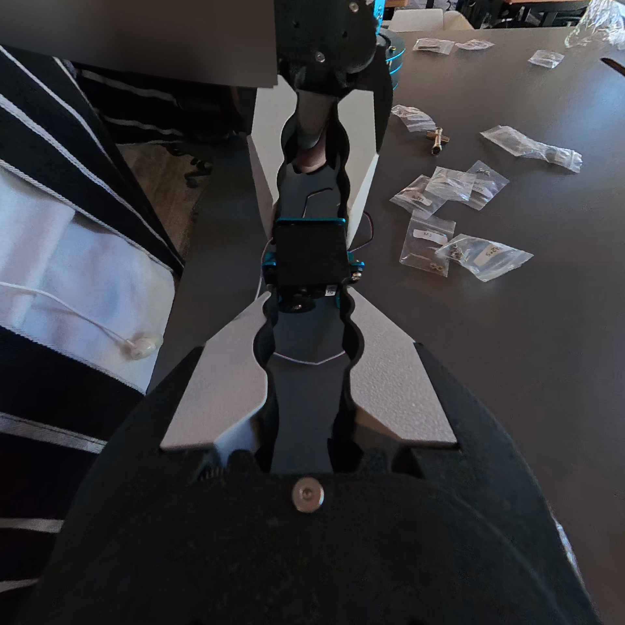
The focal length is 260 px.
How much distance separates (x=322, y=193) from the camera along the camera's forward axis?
0.265 meters

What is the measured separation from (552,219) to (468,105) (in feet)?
0.727

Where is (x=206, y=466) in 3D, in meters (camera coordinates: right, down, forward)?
(-0.024, 0.035, 0.060)

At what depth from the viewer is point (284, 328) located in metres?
0.191

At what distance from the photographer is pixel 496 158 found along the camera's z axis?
0.952ft

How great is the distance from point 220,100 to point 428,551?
341mm

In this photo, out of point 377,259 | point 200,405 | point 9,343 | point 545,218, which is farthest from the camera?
point 545,218

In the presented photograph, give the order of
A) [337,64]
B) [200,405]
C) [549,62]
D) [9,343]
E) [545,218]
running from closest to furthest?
[200,405] → [9,343] → [337,64] → [545,218] → [549,62]

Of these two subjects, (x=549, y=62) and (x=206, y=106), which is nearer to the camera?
(x=206, y=106)

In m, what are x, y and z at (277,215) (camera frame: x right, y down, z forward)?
(-0.022, -0.059, 0.160)

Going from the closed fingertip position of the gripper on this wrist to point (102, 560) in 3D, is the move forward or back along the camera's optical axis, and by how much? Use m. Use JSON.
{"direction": "back", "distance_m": 0.111}

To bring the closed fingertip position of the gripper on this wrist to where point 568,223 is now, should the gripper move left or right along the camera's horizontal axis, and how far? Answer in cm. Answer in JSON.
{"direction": "right", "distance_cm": 23.6}

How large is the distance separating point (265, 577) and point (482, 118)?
0.467 meters

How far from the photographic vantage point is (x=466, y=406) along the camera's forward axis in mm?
72

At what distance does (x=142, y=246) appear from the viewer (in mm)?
170

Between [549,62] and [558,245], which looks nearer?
[558,245]

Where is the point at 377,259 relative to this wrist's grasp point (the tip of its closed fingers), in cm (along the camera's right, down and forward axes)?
(5.6, -3.2, 6.8)

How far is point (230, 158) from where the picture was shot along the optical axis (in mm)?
299

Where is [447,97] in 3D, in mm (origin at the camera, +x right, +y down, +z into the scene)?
(187, -298, 363)

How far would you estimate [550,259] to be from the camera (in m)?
0.218

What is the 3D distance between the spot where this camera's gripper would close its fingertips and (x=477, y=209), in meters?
0.205

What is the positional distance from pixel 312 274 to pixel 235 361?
0.233ft

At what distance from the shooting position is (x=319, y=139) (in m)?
0.217

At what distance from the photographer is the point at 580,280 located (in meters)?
0.207

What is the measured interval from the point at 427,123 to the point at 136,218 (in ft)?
1.126

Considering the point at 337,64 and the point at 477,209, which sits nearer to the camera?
the point at 337,64

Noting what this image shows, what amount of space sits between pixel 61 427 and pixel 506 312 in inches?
10.72
